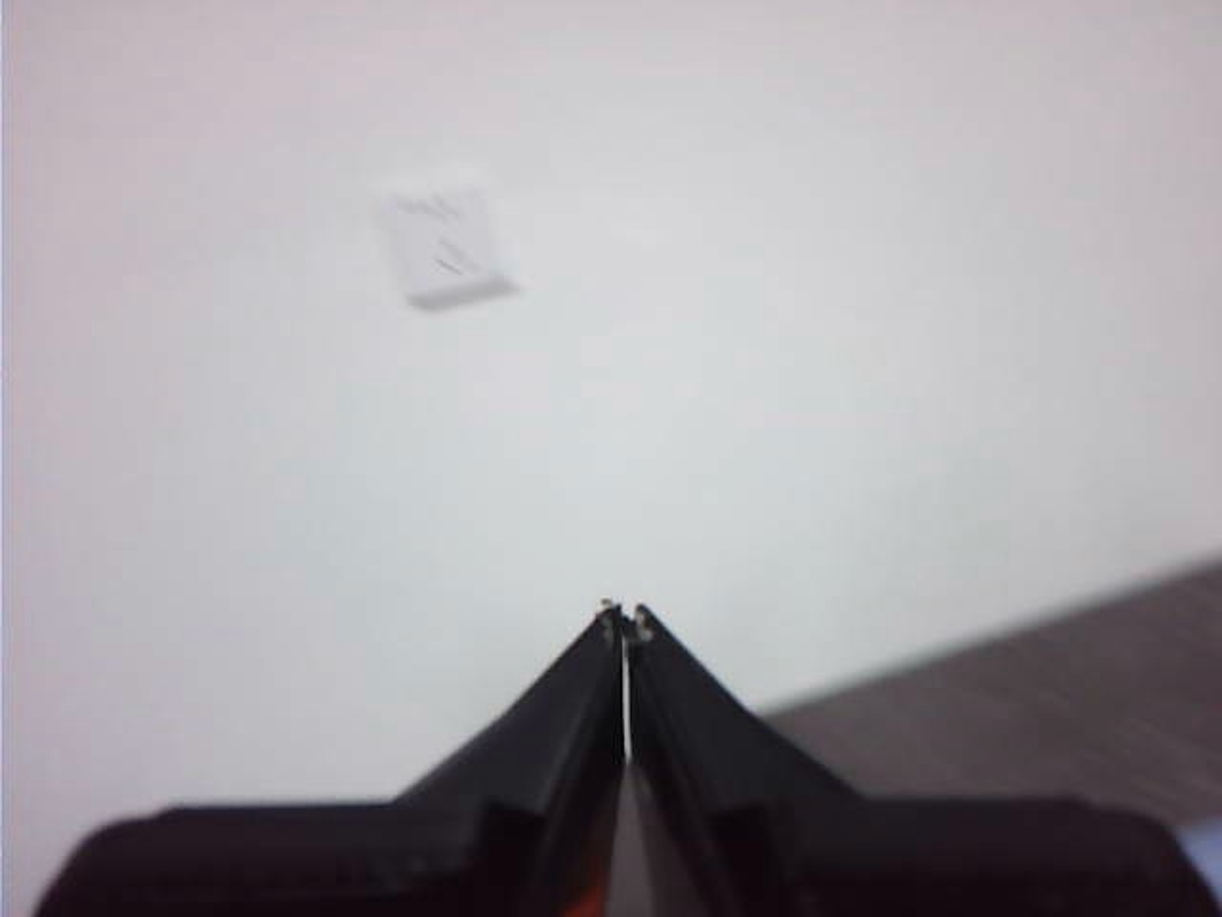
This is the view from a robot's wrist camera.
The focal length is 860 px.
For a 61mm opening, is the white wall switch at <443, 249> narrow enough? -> No.
